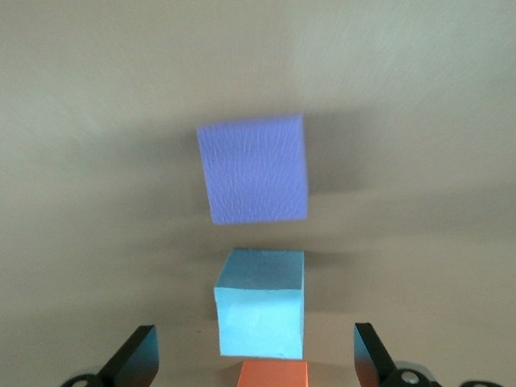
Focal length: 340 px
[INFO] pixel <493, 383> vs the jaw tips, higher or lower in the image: lower
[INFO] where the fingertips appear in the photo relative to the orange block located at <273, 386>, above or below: above
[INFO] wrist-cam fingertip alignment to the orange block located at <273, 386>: 0.7 centimetres to the right, then 11.6 centimetres down
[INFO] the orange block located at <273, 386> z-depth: 30.0 centimetres
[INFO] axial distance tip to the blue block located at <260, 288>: 6.4 centimetres
